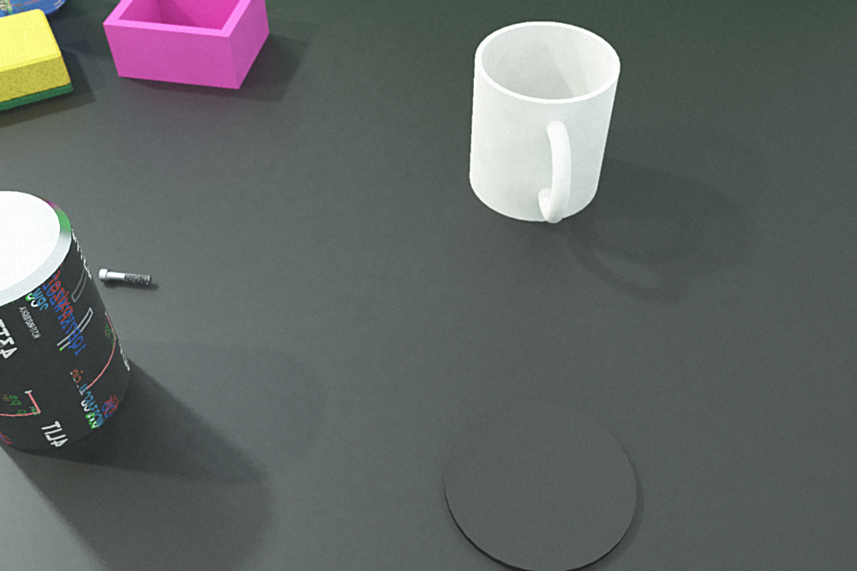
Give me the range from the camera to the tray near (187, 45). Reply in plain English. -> Depth: 61.8cm.
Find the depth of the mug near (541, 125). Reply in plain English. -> It's 49.1cm away.
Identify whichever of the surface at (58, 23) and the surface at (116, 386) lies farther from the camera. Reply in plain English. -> The surface at (58, 23).
